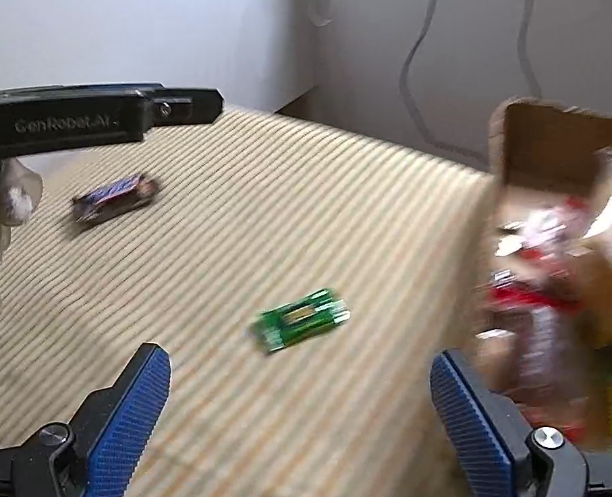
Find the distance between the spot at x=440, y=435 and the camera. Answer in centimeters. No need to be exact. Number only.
18
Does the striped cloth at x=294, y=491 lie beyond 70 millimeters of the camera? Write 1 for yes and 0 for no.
1
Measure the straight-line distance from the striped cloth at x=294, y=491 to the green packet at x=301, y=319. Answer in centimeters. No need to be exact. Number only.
9
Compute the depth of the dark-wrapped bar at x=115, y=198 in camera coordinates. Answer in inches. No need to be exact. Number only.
12
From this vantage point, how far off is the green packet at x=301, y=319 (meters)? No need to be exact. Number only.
0.23
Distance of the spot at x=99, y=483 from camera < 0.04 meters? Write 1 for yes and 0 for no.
0
